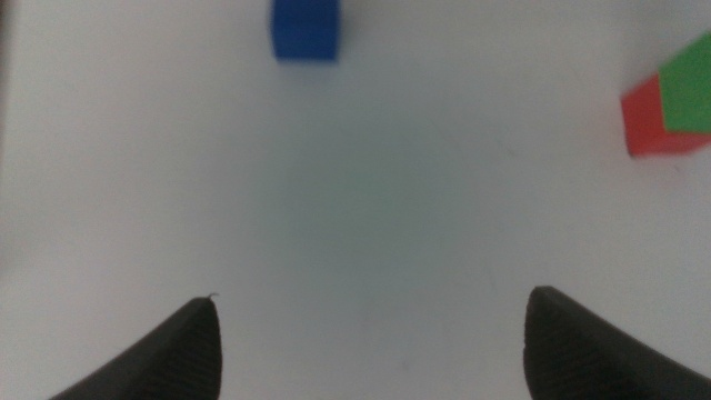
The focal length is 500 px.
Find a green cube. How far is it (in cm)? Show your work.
Pixel: (684, 72)
Endpoints: (684, 49), (684, 131)
Apparent size = 131 - 49 = 82 px
Physical size ~ 5.3 cm
Distance from the camera = focal length * physical size / apparent size = 500 * 5.3 / 82 = 32.3 cm
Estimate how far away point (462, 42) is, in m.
0.412
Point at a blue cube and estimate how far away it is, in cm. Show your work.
Pixel: (304, 18)
Endpoints: (271, 30), (338, 30)
Apparent size = 338 - 271 = 67 px
Physical size ~ 4.6 cm
Distance from the camera = focal length * physical size / apparent size = 500 * 4.6 / 67 = 34.3 cm
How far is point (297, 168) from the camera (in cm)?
38.2
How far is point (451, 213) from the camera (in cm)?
38.2
